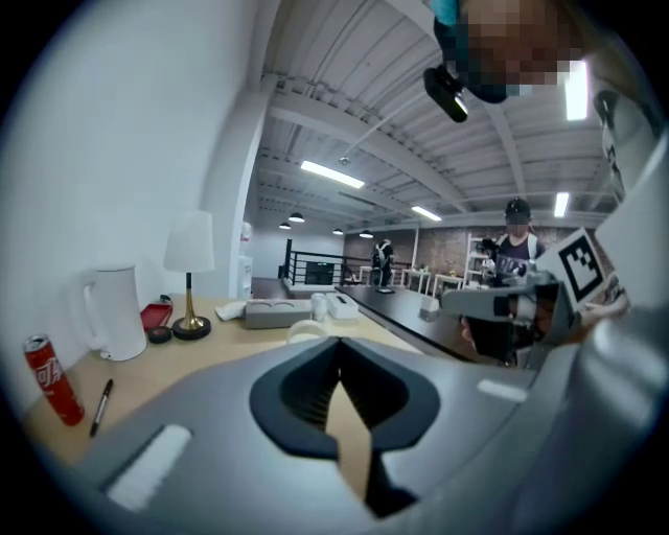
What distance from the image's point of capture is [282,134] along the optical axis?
216.3 centimetres

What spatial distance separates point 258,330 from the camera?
49.1 cm

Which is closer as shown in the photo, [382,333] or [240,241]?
[382,333]

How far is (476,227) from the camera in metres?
3.402

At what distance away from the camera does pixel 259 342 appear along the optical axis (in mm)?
428

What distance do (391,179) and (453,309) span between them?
3.794 m

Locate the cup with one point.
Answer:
(306, 330)

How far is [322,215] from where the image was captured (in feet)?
16.999

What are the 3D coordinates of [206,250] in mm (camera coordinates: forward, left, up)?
(373, 367, 27)

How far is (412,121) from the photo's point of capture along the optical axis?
1581mm

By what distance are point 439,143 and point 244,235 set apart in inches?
123.82

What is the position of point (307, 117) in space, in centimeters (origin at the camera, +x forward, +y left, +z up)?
(144.7, 32.2, 167.1)

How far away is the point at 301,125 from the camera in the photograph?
1.963 m

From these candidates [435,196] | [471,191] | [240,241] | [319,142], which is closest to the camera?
[240,241]

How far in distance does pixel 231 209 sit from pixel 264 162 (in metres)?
2.657

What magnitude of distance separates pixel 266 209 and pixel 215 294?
428.6 cm

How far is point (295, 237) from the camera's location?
5.065 metres

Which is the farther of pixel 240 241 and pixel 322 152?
pixel 322 152
